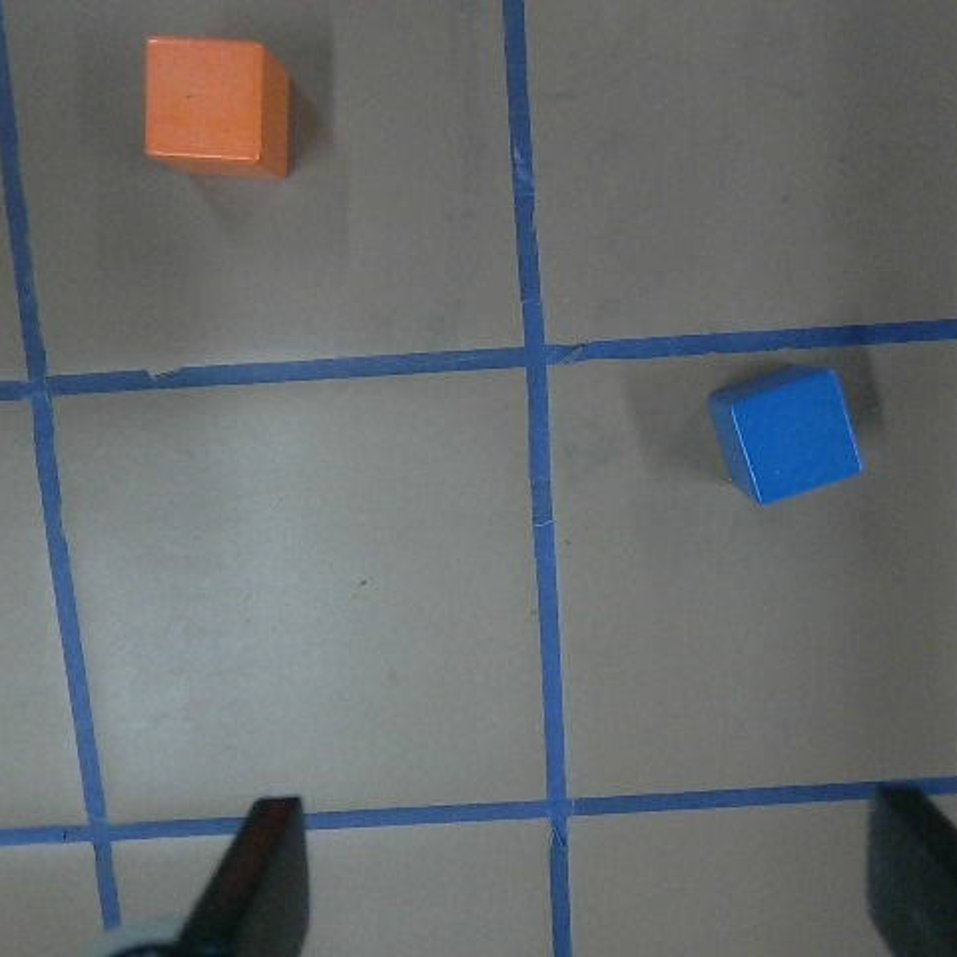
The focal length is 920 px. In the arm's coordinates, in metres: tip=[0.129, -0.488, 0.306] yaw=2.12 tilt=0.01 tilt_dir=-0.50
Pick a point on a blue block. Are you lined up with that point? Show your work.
Blue block: pixel (784, 429)
Where the gripper would land: (545, 532)
Gap right in the picture ≈ 0.106 m
Gap up in the picture ≈ 0.053 m
Picture right, in the arm's axes = (cos(yaw), sin(yaw)) = (cos(2.12), sin(2.12)) = (-0.522, 0.853)
Picture up, in the arm's axes = (-sin(yaw), cos(yaw)) = (-0.853, -0.522)
Move = gap right * picture right + gap up * picture up = 0.106 * (-0.522, 0.853) + 0.053 * (-0.853, -0.522) = (-0.101, 0.063) m
Target = tip + move = (0.129, -0.488) + (-0.101, 0.063) = (0.028, -0.425) m
Distance to move = sqrt((-0.101)^2 + 0.063^2) = 0.119 m
Lined up (within 0.02 m)? 0.119 >= 0.02, so no
